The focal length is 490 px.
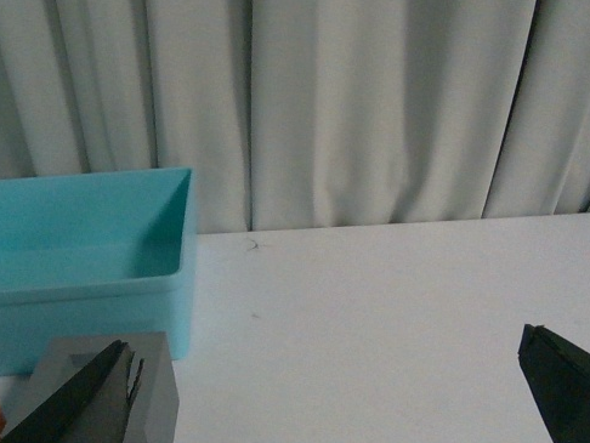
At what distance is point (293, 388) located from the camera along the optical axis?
42.8 cm

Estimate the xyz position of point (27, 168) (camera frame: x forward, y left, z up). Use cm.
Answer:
(59.4, 33.9, 6.8)

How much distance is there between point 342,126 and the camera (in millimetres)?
606

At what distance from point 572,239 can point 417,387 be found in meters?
0.356

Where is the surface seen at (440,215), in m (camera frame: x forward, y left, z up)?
(0.690, -0.202, 0.008)

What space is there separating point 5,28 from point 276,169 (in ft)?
1.089

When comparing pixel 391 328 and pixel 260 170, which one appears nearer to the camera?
pixel 391 328

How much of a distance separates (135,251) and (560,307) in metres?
0.503

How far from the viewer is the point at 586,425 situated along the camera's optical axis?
0.084 m

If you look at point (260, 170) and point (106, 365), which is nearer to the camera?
point (106, 365)

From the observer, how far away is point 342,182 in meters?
0.651

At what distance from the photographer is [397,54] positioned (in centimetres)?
56.5

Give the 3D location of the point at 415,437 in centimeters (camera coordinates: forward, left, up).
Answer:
(38.7, -9.7, -17.4)

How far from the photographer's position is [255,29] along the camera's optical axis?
518 millimetres

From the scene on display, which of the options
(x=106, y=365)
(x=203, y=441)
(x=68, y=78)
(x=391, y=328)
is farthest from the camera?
(x=68, y=78)

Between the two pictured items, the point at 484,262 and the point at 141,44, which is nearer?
the point at 141,44

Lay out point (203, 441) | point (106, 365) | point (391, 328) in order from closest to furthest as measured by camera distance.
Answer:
1. point (106, 365)
2. point (203, 441)
3. point (391, 328)

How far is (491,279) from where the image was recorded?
572 millimetres

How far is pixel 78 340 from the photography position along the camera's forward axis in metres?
0.361

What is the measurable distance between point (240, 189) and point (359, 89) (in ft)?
0.636

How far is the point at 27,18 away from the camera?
49.1 cm

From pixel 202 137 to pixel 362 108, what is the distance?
19.7cm

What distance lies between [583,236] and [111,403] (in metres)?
0.708
